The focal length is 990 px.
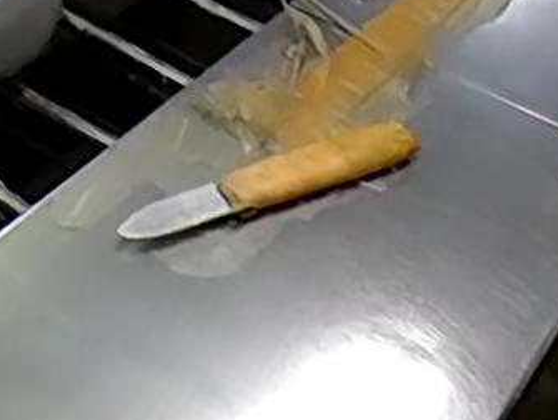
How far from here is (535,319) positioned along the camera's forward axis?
1.479 ft

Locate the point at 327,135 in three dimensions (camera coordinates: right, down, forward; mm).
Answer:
(26, -40, 528)

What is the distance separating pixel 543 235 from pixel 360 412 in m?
0.14

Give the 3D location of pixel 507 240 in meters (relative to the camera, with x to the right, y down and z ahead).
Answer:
(0.113, 0.015, 0.489)

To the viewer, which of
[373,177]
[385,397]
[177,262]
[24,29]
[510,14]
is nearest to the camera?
[385,397]

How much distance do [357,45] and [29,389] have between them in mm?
287

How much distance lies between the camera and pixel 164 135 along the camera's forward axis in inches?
20.56

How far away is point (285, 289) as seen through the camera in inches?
17.83

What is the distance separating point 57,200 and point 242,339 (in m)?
0.12

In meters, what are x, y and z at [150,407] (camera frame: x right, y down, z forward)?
(-0.053, 0.081, 0.407)

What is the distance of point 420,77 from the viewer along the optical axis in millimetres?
563

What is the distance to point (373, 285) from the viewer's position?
0.46 metres

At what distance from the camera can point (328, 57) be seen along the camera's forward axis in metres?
0.57

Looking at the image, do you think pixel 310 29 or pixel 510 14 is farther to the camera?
pixel 510 14

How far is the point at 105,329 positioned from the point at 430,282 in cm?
15.1

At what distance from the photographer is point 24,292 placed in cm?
44.1

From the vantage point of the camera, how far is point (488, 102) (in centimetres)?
55.7

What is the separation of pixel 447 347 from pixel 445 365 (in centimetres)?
1.0

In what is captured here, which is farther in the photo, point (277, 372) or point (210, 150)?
point (210, 150)

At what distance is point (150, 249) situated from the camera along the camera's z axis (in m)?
0.46

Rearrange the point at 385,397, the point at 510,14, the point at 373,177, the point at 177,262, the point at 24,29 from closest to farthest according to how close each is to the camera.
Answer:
1. the point at 385,397
2. the point at 177,262
3. the point at 373,177
4. the point at 24,29
5. the point at 510,14

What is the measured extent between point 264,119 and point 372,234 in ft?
0.32

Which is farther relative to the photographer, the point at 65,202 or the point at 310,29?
the point at 310,29
